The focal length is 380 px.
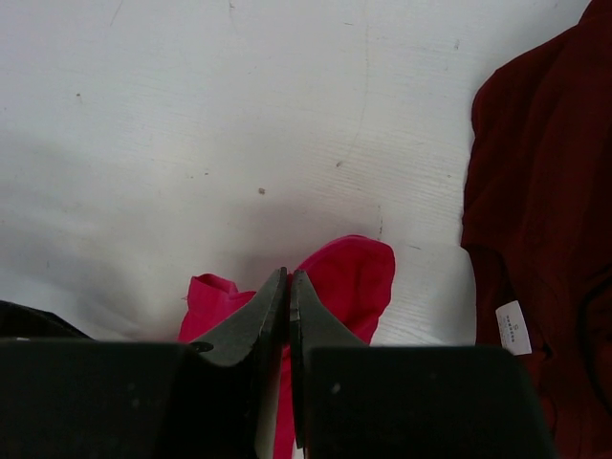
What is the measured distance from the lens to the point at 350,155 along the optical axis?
1.058ft

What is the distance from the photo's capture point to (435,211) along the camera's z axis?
1.035ft

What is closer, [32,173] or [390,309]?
[390,309]

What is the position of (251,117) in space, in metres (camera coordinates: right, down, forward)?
(-0.049, -0.106, 0.334)

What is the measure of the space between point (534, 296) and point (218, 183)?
266mm

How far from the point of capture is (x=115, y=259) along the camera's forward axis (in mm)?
382

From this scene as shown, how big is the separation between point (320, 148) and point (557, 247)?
0.628 feet

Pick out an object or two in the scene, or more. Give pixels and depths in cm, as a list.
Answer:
- maroon t-shirt (535,220): 22.7 cm

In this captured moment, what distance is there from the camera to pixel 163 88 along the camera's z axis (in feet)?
1.136

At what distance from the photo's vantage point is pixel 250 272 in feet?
1.167

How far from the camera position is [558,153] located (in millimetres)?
216

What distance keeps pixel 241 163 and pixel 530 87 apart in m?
0.230

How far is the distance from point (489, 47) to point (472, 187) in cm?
11.0

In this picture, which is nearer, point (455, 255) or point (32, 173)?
point (455, 255)

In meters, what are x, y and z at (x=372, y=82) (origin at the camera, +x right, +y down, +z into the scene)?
(0.055, -0.127, 0.311)

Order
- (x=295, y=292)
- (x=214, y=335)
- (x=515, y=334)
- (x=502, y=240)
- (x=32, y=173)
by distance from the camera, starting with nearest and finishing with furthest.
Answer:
(x=214, y=335)
(x=295, y=292)
(x=515, y=334)
(x=502, y=240)
(x=32, y=173)

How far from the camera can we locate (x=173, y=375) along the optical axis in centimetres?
3.3

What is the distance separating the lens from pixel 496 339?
246 millimetres
